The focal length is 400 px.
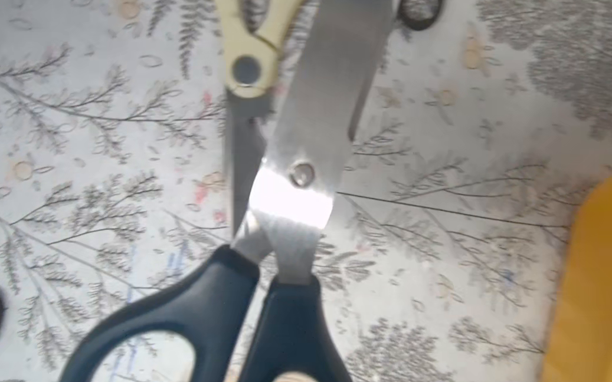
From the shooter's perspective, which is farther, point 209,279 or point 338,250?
point 338,250

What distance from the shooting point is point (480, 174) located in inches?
8.07

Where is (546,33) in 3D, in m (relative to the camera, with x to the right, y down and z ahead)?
(0.132, -0.081, 0.203)

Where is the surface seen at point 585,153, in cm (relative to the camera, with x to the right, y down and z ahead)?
(15.3, -1.9, 20.2)

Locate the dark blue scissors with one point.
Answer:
(297,196)

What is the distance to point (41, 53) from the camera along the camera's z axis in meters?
0.22

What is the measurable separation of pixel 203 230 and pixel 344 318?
85 millimetres

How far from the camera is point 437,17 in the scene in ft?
0.67

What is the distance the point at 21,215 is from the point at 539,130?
27.4 centimetres

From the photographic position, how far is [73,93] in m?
0.22

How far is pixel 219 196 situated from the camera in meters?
0.21

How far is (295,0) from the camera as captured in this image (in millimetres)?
203

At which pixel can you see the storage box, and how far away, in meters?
[585, 324], 0.163 meters

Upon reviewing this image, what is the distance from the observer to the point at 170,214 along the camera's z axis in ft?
0.70

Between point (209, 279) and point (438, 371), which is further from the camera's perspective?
point (438, 371)

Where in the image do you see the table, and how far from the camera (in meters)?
(462, 226), 0.205 meters

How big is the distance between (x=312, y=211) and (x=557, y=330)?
0.591ft

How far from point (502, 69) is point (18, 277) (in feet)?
0.89

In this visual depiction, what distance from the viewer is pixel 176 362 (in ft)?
0.70
